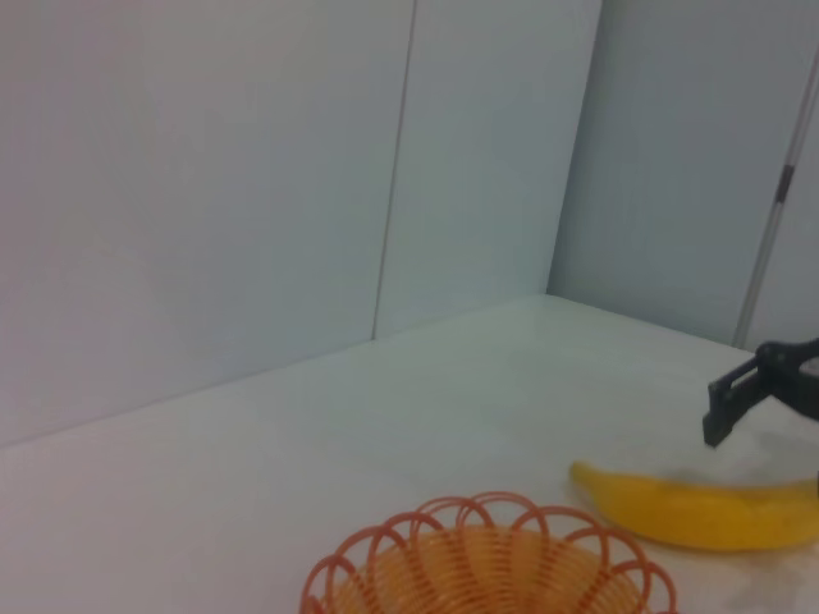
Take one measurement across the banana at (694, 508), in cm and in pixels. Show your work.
True size ≈ 3.7 cm
Edge pixels: (691, 548), (696, 485)
Size in pixels = sqrt((696 - 691)^2 + (548 - 485)^2) = 63 px
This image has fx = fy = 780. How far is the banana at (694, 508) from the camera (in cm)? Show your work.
Depth = focal length * true size / size in pixels = 780 * 3.7 / 63 = 45.8 cm
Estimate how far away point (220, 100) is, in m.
0.535
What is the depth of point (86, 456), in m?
0.501
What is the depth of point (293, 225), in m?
0.628
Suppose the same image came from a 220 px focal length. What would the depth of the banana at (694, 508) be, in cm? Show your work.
Depth = focal length * true size / size in pixels = 220 * 3.7 / 63 = 12.9 cm
